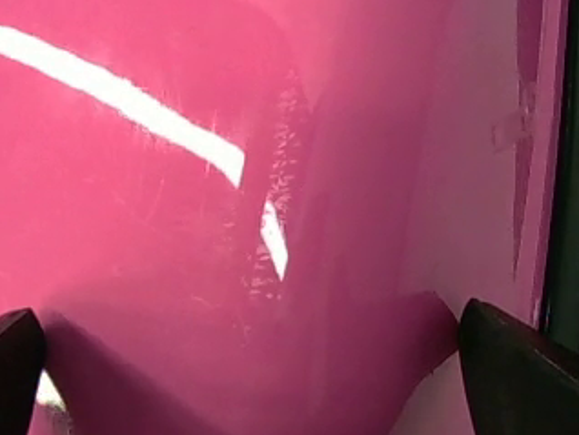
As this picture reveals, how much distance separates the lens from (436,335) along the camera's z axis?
149mm

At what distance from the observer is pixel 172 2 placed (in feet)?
0.491

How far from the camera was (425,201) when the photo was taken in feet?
0.469

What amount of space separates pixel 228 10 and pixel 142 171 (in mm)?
37

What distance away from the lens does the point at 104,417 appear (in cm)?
14.6

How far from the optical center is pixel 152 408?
14.2 cm

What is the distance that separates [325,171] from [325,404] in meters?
0.043

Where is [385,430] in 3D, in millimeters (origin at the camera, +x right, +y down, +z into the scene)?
(19, 42, 143)

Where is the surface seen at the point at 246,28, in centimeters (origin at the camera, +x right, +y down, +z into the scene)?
(-0.8, -3.6, 14.1)

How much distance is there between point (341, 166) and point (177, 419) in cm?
5.8

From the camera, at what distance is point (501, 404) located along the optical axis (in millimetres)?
125

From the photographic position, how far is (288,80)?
137 mm

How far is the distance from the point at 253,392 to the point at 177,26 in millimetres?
74

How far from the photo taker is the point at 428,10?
139mm

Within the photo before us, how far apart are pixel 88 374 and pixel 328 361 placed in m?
0.051

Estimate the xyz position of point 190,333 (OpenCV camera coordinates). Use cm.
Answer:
(-1.9, 2.2, 14.1)

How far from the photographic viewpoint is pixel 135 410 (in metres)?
0.144

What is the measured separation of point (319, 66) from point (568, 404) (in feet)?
0.236
